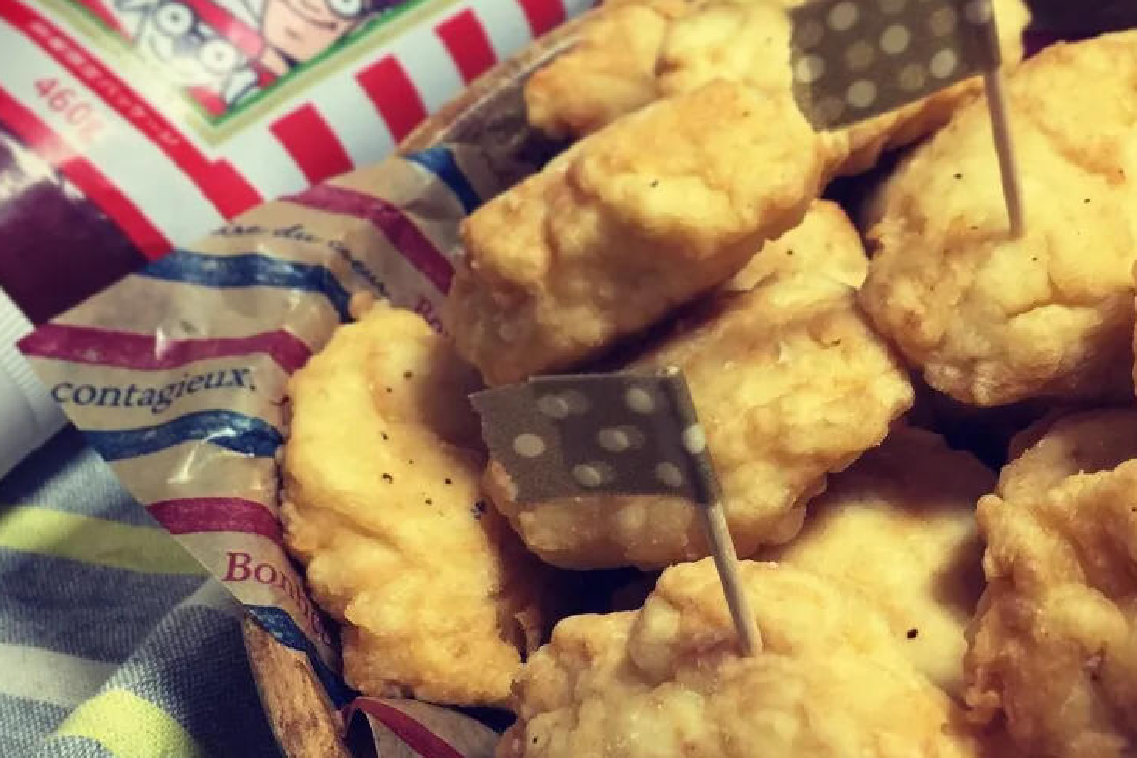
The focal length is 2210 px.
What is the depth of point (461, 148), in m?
0.367
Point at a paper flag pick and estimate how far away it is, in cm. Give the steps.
Location: (906, 49)
Opposite edges: (790, 24), (999, 64)
Size in the image = √((999 - 790)² + (64 - 24)²) = 213 px
Real size ≈ 2.7 cm
Depth = focal length × real size / size in the image = 2210 × 2.7 / 213 = 28.0 cm
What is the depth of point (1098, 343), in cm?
29.3
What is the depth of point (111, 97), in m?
0.383
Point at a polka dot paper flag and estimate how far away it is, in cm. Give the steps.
Location: (615, 453)
Opposite edges: (493, 388), (761, 640)
Size in the image = √((761 - 493)² + (640 - 388)²) = 368 px
Real size ≈ 4.4 cm
Depth = focal length × real size / size in the image = 2210 × 4.4 / 368 = 26.4 cm
